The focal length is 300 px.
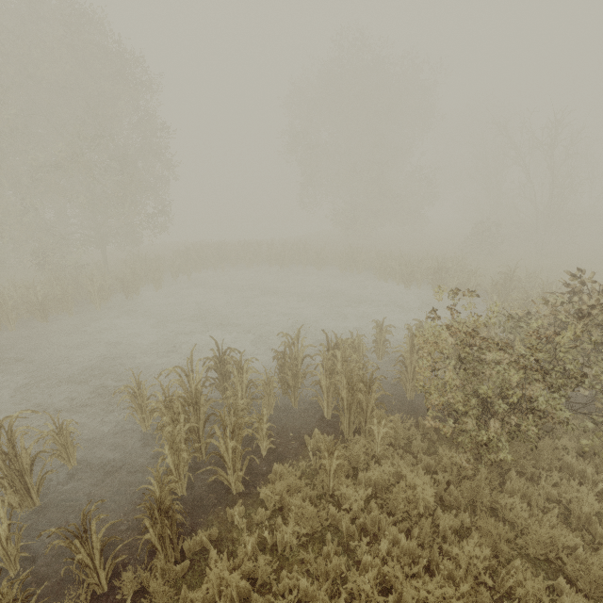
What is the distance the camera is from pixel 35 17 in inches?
640

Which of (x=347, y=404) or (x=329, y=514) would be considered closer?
(x=329, y=514)

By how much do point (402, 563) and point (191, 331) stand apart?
10780 millimetres

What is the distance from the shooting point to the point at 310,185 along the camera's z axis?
3062cm

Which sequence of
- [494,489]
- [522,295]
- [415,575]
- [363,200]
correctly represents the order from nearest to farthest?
[415,575], [494,489], [522,295], [363,200]

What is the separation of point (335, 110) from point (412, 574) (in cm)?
3389

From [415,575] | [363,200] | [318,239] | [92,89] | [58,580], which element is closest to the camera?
[415,575]

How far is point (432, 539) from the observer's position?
471 centimetres

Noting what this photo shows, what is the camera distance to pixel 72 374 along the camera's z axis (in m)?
9.59

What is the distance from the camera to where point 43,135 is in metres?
18.2

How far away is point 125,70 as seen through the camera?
16.5 meters

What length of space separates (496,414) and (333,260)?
750 inches

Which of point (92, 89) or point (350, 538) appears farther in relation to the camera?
point (92, 89)

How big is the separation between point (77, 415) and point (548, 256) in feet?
97.3

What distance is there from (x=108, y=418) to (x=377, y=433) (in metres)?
6.55

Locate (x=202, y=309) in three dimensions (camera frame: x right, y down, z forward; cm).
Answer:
(-500, 40, 1517)

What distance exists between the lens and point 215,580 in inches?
155

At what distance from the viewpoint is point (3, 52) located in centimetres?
1447

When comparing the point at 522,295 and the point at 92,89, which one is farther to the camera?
the point at 92,89

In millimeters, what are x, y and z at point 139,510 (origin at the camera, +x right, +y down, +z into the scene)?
(-2828, 3653, 5277)

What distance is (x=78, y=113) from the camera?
17.6 m

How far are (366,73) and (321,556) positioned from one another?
33.9 m

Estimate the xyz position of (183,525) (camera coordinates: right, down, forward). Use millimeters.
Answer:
(-1961, 3711, 5000)
